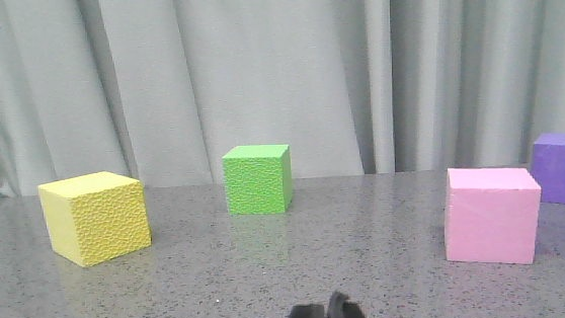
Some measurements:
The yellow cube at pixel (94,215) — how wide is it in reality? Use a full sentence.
The yellow cube at pixel (94,215) is approximately 3.2 inches in width.
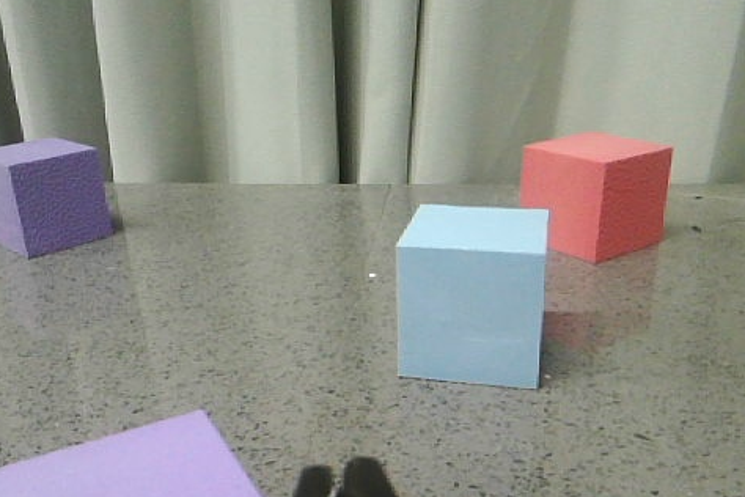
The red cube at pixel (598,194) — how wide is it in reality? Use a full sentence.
The red cube at pixel (598,194) is approximately 3.3 inches in width.
